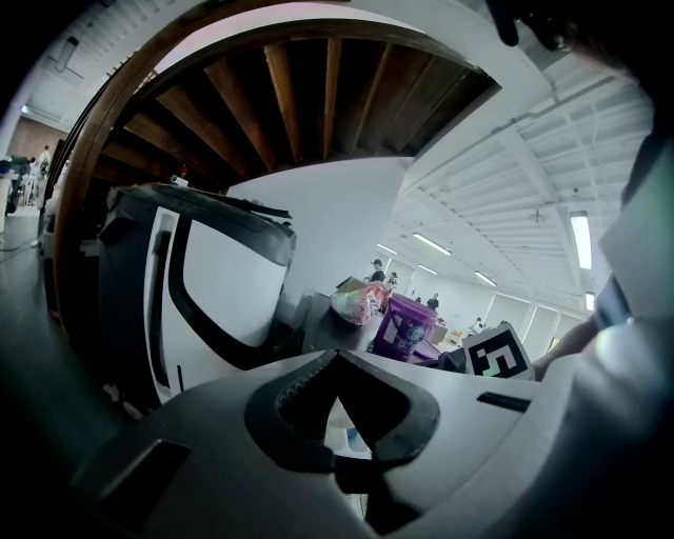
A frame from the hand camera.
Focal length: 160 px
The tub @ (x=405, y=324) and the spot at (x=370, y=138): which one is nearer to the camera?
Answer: the tub @ (x=405, y=324)
